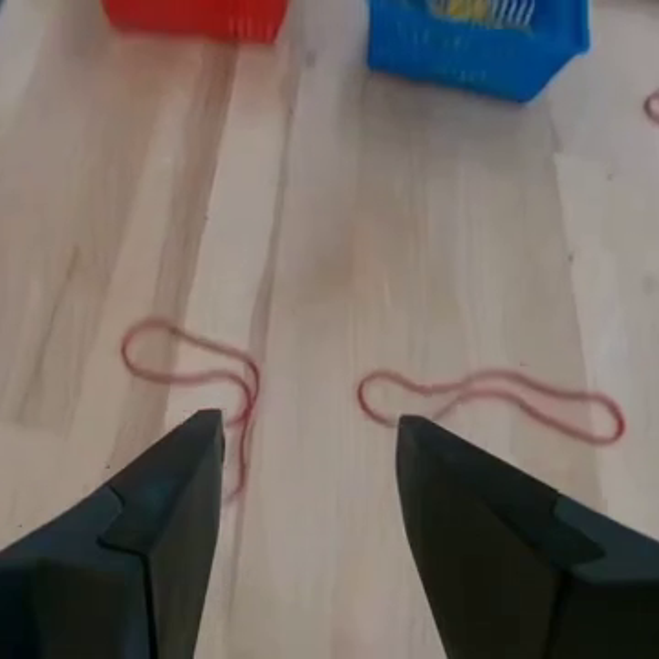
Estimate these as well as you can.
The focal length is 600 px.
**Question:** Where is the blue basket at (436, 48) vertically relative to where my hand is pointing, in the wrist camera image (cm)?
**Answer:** up 9.7 cm

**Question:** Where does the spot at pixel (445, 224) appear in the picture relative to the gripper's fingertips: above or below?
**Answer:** above

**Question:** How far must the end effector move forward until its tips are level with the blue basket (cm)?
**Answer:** around 35.9 cm

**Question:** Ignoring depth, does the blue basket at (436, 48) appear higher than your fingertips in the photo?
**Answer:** yes

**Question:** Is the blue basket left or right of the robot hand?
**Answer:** right

